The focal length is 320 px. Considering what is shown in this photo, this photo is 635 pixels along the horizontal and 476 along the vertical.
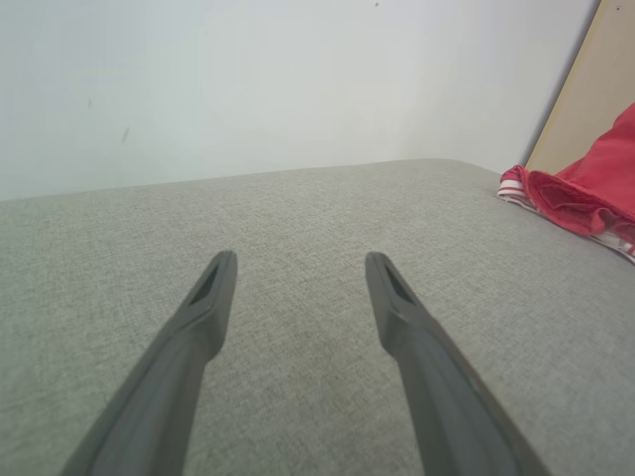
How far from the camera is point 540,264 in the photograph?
0.226 meters

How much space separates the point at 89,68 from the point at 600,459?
1.576 feet

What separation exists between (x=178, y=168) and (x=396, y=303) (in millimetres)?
428

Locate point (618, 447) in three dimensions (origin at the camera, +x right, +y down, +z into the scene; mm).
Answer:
(104, 73, 108)

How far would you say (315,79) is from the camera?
52.3 cm

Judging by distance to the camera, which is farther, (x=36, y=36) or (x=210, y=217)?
(x=36, y=36)

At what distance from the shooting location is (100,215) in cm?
17.9

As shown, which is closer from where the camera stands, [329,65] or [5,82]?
[5,82]

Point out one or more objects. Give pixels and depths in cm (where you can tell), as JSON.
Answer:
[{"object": "garment", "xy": [633, 178]}, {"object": "white wall", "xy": [196, 86], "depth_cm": 40.6}]

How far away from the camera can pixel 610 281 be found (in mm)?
224

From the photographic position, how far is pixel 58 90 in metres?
0.313

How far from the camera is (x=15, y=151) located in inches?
12.07

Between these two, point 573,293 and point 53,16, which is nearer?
point 573,293

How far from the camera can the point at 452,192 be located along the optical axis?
34.9 centimetres

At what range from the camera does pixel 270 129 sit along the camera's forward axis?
50.7cm

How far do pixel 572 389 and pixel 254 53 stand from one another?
0.483m

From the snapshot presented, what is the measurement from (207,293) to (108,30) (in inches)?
15.25

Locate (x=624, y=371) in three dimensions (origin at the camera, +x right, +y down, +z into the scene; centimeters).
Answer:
(13.7, 6.0, 14.4)
